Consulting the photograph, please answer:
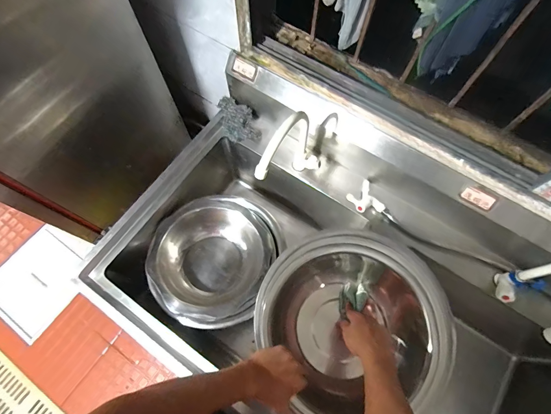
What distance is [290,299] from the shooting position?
665 mm

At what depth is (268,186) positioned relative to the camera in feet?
3.763

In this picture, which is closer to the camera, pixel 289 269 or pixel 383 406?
pixel 383 406

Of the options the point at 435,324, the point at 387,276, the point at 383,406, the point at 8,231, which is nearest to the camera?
the point at 383,406

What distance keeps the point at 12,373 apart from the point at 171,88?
154.0 centimetres

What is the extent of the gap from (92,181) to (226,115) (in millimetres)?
513

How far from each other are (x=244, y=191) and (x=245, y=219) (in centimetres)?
31.5

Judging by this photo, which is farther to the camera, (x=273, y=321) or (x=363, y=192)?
(x=363, y=192)

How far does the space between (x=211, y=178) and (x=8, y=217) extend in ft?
4.545

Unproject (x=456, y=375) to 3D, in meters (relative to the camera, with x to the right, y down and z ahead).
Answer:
(0.563, 0.523, 0.972)

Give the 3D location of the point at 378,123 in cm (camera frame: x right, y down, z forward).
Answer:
(24.6, -20.0, 74.5)

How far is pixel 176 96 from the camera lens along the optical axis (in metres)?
1.020

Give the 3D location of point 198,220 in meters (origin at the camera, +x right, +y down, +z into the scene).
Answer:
(-0.224, 0.039, 0.903)

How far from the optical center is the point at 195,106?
1087 millimetres

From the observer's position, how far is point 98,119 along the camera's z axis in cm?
99.3

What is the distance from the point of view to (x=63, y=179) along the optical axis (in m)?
0.988

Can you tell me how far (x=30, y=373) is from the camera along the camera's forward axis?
56.63 inches

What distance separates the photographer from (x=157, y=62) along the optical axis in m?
0.899

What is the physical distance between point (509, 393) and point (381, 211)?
2.142 feet

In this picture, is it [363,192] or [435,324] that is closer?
[435,324]

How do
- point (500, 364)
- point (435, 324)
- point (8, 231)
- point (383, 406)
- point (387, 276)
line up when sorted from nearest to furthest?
1. point (383, 406)
2. point (435, 324)
3. point (387, 276)
4. point (500, 364)
5. point (8, 231)

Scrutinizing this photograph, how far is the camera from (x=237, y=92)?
3.008 ft

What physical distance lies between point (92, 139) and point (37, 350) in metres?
1.131
